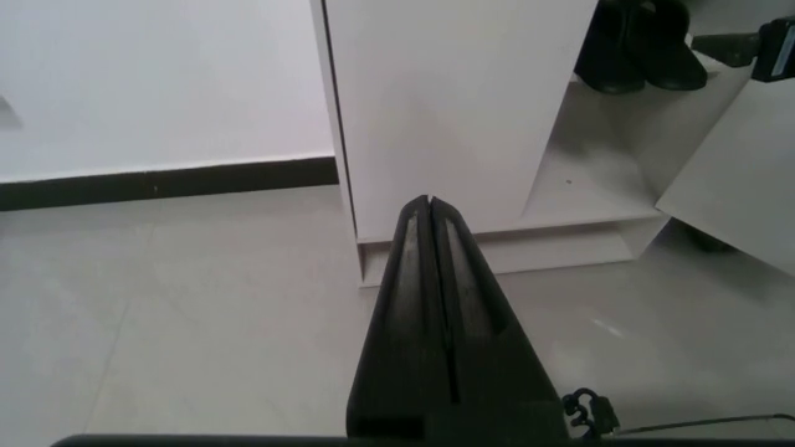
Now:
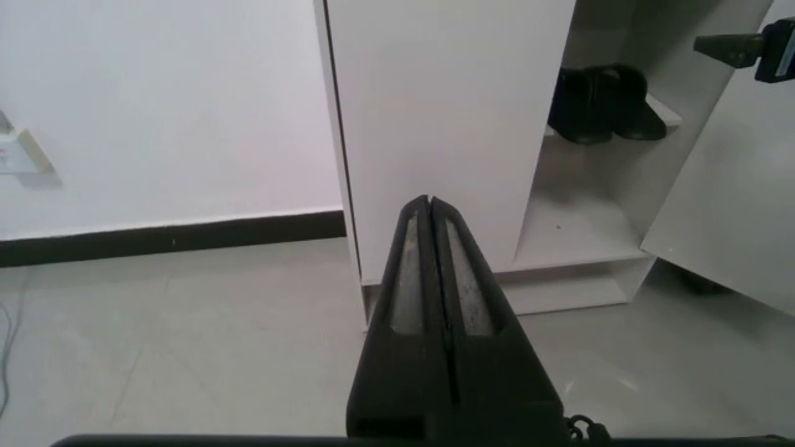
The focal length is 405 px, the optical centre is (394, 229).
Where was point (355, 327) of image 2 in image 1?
[352, 283]
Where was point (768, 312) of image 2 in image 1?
[775, 272]
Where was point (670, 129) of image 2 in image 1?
[709, 77]
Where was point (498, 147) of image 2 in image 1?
[515, 96]
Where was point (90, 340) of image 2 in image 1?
[73, 293]
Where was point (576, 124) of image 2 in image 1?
[604, 70]
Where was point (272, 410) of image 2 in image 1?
[266, 367]
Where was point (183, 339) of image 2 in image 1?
[170, 293]
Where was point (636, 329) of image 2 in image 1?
[639, 288]
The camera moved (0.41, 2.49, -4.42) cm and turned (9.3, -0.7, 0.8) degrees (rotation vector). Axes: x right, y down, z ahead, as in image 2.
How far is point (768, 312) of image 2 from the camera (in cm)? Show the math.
Match in image 1: (775, 272)
Lens distortion: too large to triangulate
Depth ≈ 65.4 cm
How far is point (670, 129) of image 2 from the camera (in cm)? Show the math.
Match in image 1: (709, 77)
Lens distortion: small
With the camera's turn undone = (709, 77) rotated by (-9.3, 0.7, -0.8) degrees = (700, 143)
Disparity in x = 700 - 670 = 30 px
Pixels from centre = 700 - 394 = 306 px
Depth = (focal length × move right - pixels from centre × move ahead) / disparity = (405 × 0.41 - 306 × (-4.42)) / 30 = (166.05 - (-1352.52)) / 30 = 1518.57 / 30 = 50.6 cm
